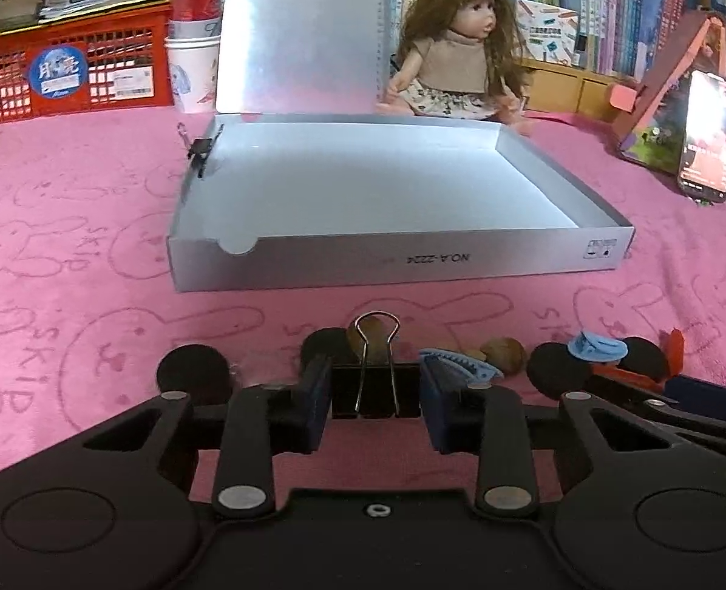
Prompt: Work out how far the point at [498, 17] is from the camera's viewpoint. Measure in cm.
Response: Roughly 50.1 cm

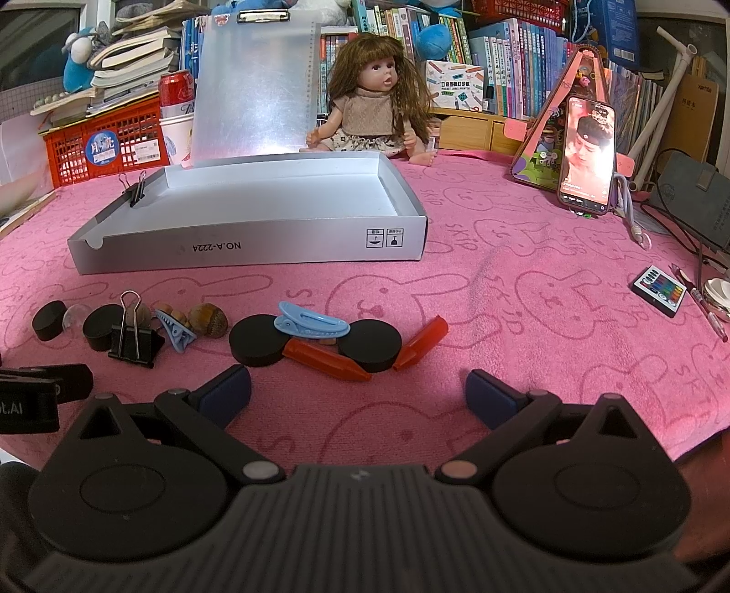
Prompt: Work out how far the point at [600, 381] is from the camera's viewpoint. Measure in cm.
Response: Roughly 15.4 cm

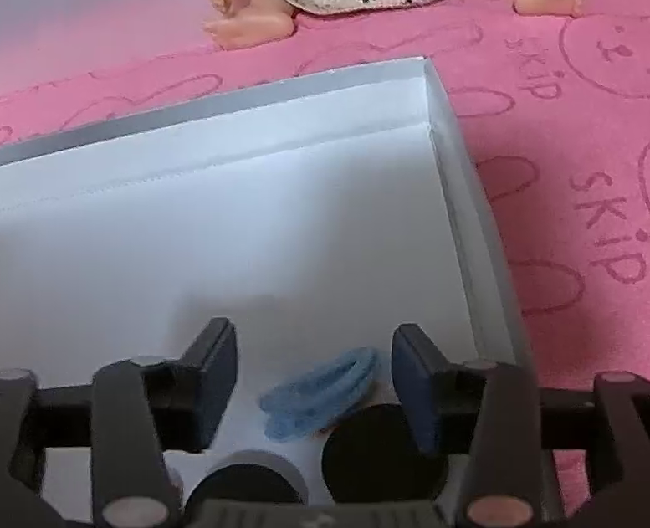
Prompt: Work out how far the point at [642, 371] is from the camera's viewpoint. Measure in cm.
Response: Roughly 16.7 cm

